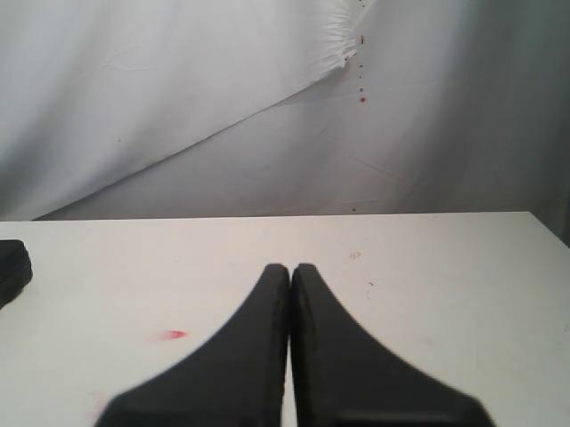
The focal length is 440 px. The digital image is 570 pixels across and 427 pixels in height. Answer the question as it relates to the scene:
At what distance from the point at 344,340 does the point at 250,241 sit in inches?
22.50

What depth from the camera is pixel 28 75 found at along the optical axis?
886 mm

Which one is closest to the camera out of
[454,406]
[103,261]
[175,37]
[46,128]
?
[454,406]

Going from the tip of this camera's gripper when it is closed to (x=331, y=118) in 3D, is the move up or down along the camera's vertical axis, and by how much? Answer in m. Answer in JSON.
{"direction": "up", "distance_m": 0.197}

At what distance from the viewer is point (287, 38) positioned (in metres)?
0.85

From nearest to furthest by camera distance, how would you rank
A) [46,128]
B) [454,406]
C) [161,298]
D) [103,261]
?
[454,406], [161,298], [103,261], [46,128]

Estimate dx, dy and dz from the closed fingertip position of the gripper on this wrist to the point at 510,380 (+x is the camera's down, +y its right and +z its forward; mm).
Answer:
(129, 198, 270)

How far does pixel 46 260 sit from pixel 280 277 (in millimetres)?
614

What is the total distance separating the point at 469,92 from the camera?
894mm

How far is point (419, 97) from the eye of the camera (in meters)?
0.90

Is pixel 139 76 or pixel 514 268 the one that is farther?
pixel 139 76

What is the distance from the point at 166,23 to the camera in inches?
33.47

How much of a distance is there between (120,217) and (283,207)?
0.38m

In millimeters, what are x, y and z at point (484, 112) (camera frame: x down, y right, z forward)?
(-172, 412, 909)

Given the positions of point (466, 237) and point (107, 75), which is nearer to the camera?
point (466, 237)

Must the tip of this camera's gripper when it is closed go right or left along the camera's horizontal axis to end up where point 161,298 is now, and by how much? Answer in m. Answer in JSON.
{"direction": "left", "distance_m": 0.147}

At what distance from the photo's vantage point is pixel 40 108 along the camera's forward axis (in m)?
0.91

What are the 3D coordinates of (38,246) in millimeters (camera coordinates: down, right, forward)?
(76, -364, 657)

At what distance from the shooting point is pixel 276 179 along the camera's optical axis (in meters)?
0.98

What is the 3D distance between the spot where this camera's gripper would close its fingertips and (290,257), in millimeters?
479

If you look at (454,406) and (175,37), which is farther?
(175,37)

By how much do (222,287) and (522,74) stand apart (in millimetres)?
732

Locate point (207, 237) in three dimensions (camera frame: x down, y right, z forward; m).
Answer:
(0.064, -0.116, 0.662)

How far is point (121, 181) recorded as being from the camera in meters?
0.99

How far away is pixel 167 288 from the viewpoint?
1.777ft

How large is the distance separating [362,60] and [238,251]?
1.600ft

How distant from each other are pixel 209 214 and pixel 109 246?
387 mm
